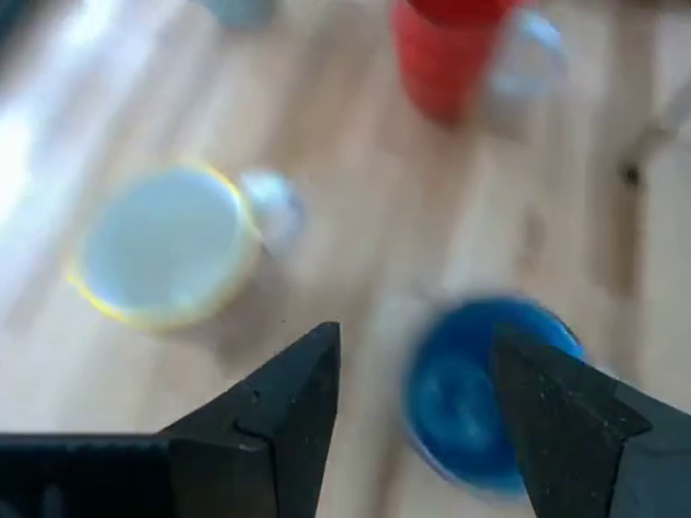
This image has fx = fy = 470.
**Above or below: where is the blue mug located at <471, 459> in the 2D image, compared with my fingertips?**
below

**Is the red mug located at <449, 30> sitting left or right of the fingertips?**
right

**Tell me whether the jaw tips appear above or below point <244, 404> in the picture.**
above

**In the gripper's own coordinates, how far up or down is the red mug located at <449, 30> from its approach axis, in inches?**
up by 3.6in

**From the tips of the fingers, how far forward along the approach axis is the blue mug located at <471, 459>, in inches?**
~2.7in

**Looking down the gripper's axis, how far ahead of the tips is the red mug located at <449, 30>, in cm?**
~20.7cm

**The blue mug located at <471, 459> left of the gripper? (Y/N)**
N

